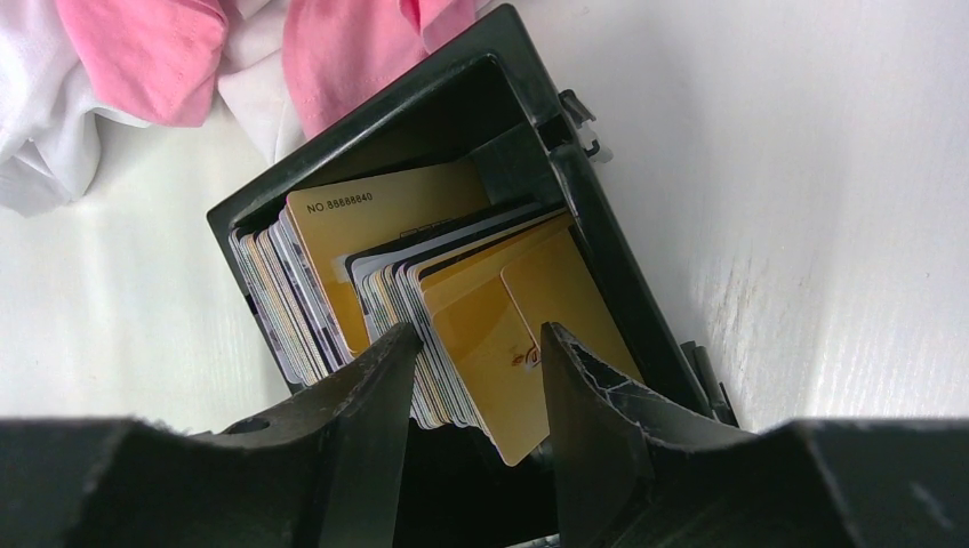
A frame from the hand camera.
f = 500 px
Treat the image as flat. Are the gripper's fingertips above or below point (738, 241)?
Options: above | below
below
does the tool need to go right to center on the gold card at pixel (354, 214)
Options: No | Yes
No
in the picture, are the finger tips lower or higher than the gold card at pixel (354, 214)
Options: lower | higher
lower
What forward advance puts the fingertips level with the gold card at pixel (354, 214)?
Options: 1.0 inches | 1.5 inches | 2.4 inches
1.5 inches
